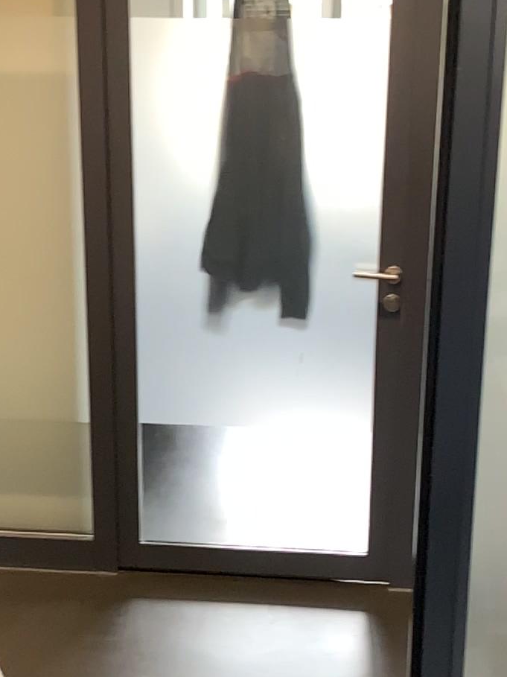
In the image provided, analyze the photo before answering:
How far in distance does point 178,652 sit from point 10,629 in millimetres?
532

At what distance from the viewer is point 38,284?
3.82 m

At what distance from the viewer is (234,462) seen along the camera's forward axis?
380cm

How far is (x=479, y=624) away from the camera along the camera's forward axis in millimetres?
1860

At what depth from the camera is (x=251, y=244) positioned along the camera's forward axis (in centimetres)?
368

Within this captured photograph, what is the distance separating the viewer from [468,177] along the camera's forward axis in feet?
5.45

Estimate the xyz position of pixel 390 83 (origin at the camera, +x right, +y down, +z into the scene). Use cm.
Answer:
(39, -73, 348)

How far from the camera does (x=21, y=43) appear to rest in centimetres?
365

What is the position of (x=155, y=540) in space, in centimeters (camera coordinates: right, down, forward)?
(-32, 66, 385)

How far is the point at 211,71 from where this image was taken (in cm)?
359

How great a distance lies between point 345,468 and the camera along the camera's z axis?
3.77 metres

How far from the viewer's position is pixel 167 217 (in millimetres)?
3668

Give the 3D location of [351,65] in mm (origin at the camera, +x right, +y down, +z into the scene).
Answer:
(284, -787, 3509)
